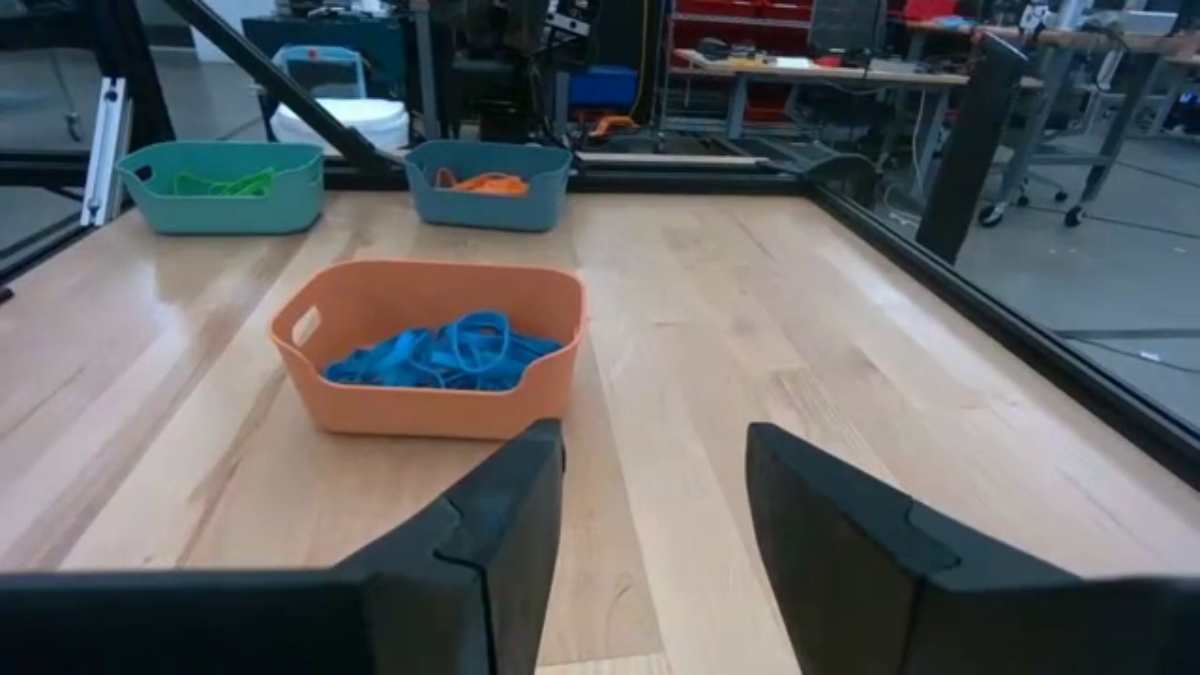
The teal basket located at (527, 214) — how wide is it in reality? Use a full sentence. The breadth of the teal basket located at (527, 214) is about 148 mm.
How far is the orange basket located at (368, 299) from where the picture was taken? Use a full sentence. The orange basket located at (368, 299) is at a depth of 368 mm.
